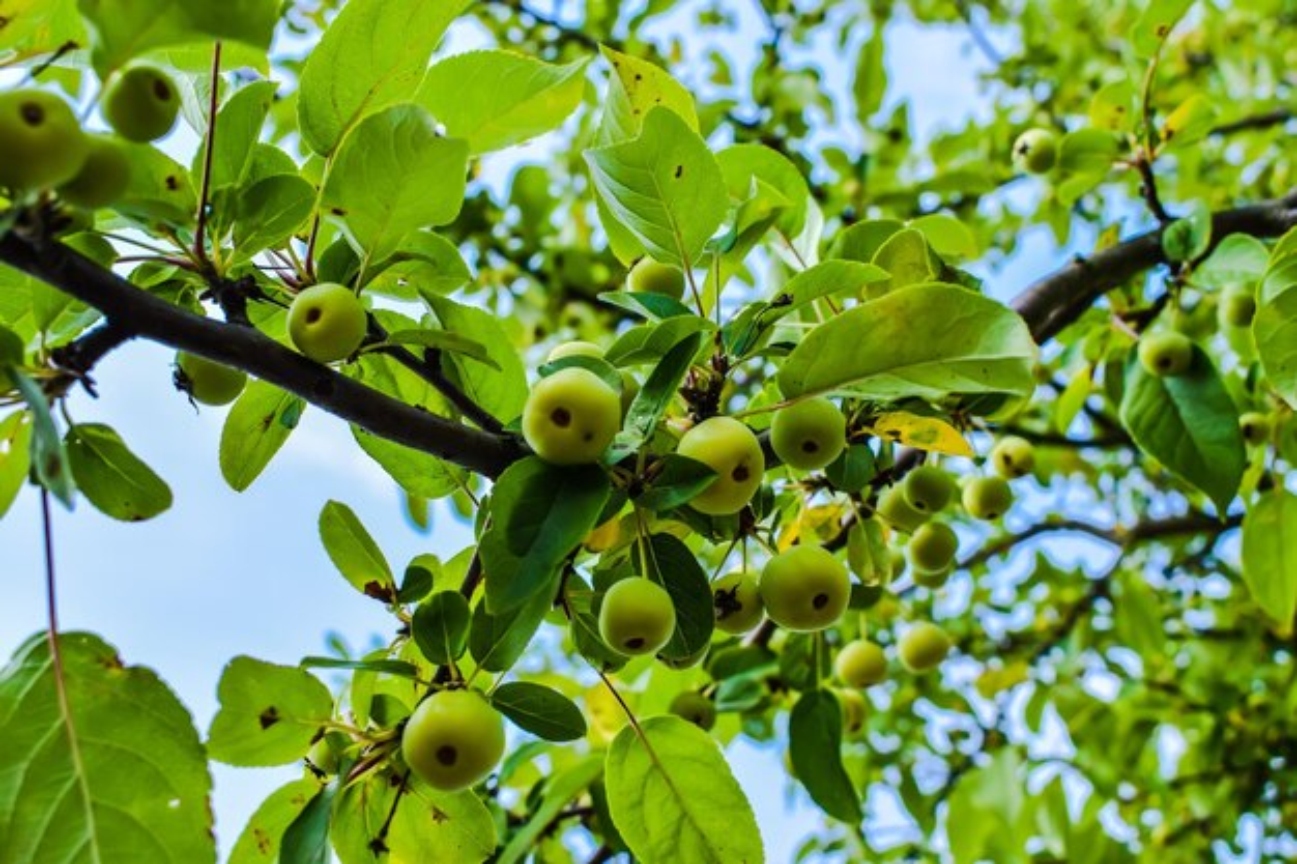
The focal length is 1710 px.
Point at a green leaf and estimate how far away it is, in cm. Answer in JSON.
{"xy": [914, 349], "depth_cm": 44.3}
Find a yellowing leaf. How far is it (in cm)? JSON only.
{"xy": [923, 434], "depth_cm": 50.3}
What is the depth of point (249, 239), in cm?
44.8
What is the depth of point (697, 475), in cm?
42.6
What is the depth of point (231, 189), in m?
0.446
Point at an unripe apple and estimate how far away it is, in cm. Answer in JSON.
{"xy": [452, 740], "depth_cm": 42.8}
